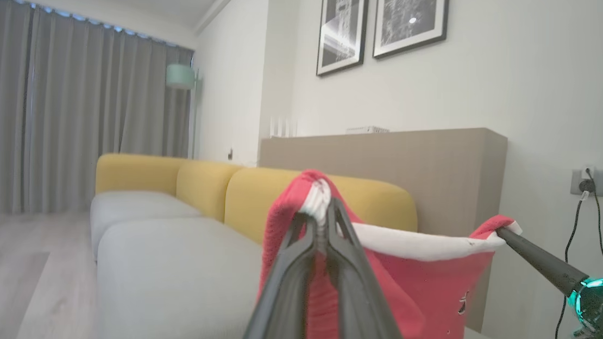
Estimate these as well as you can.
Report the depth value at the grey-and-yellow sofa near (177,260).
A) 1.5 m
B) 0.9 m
B
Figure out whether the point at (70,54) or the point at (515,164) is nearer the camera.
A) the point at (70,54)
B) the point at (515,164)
B
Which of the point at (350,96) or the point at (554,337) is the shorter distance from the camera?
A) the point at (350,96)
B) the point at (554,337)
B
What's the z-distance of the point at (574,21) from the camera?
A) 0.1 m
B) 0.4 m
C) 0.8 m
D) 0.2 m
C
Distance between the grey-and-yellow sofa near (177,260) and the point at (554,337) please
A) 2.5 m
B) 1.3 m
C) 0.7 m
B
